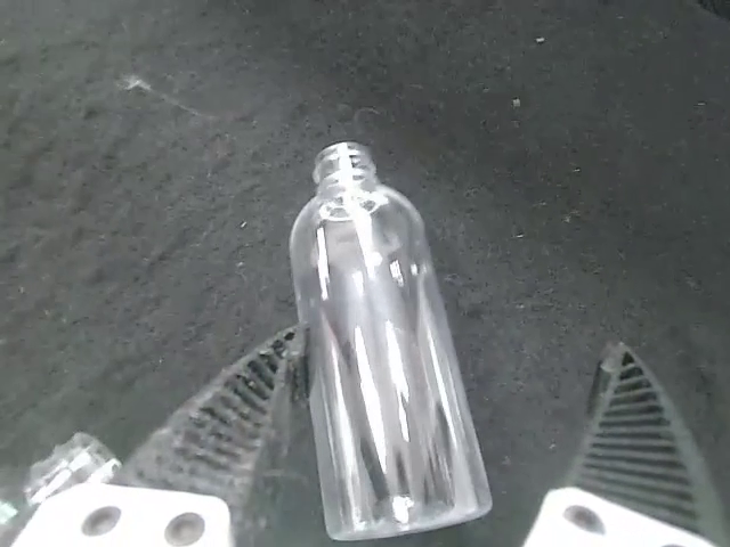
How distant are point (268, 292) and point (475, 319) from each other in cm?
6.8

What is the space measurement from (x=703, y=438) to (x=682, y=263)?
5.8cm

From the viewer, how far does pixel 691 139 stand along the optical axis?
0.656 ft

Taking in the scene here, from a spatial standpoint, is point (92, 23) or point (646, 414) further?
point (92, 23)

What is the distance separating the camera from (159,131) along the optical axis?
183 millimetres

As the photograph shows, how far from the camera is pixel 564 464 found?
15.5cm

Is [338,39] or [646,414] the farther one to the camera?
[338,39]

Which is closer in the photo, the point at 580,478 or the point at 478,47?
the point at 580,478

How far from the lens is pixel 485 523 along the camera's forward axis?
0.485ft

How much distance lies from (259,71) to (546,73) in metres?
0.113

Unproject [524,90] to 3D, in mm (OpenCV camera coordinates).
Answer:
(65, -69, 203)

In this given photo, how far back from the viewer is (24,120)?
7.15 inches

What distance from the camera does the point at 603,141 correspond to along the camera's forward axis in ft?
0.646

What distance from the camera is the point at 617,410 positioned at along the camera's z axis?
0.097 meters

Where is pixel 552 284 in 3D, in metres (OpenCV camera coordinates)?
(0.065, 0.006, 0.175)

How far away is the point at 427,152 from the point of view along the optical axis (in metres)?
0.190

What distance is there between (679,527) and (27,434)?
15.7 centimetres
